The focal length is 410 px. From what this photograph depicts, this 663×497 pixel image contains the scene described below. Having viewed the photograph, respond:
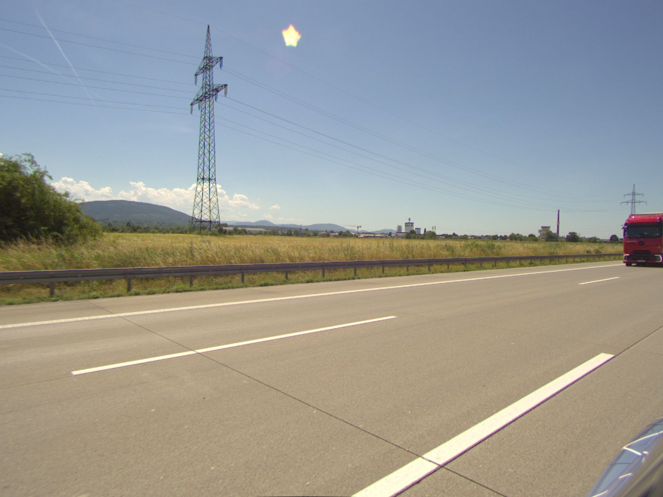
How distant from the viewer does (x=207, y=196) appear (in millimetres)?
69331

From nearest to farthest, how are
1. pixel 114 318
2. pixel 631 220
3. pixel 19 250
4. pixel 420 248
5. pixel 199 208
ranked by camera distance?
pixel 114 318 < pixel 19 250 < pixel 420 248 < pixel 631 220 < pixel 199 208

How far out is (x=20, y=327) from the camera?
6821 millimetres

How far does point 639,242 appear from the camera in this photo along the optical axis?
32.6m

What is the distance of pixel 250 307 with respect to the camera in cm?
952

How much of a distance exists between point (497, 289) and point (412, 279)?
429cm

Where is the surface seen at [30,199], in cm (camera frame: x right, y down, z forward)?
(-1259, -196, 1645)

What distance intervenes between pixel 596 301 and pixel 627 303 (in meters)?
0.63

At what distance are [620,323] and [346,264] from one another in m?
11.3

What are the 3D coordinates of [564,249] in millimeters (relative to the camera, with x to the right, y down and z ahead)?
(24410, 93, 44885)

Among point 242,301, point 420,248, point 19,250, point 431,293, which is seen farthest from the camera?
point 420,248

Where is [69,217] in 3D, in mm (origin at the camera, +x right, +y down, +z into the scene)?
(-11972, -1360, 18094)

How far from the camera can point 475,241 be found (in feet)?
116

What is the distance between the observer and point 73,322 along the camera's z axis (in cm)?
743

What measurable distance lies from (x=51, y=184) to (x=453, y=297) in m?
18.5

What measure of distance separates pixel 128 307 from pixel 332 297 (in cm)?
510

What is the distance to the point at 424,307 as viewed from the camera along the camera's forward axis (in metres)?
9.84

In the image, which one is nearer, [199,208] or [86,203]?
[86,203]

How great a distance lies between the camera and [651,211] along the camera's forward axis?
34370mm

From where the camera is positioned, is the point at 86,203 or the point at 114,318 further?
the point at 86,203

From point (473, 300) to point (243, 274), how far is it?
25.7 ft

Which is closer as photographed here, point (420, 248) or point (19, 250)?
point (19, 250)

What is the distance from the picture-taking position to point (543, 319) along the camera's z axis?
8408mm
